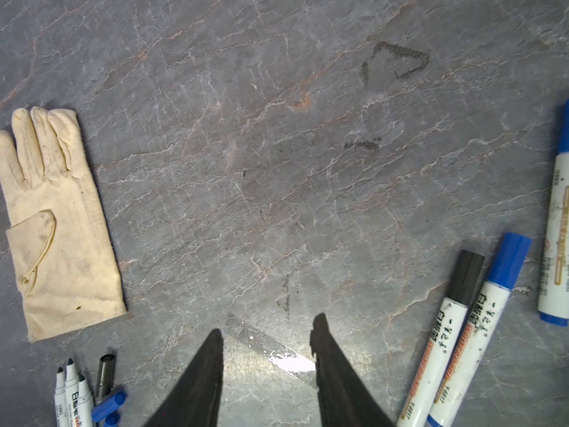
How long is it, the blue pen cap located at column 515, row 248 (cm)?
3.4
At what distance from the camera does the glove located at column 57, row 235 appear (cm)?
27.0
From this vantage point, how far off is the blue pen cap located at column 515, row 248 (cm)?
15.6
